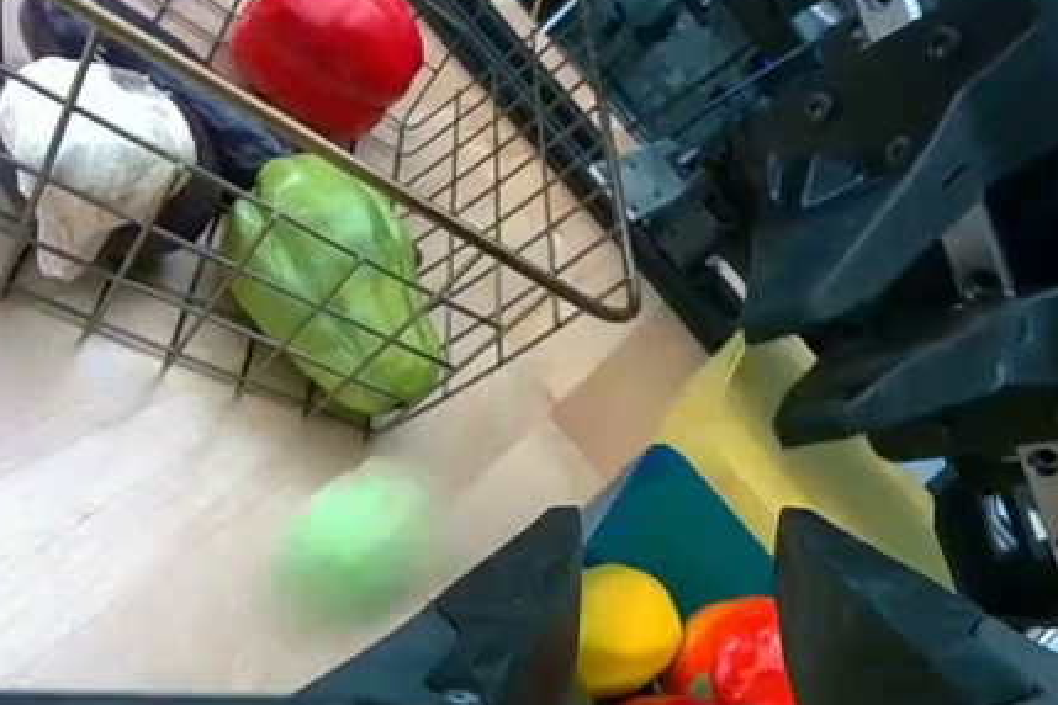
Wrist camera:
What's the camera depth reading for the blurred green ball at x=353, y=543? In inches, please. 11.3 inches
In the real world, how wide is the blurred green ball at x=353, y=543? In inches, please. 1.9 inches
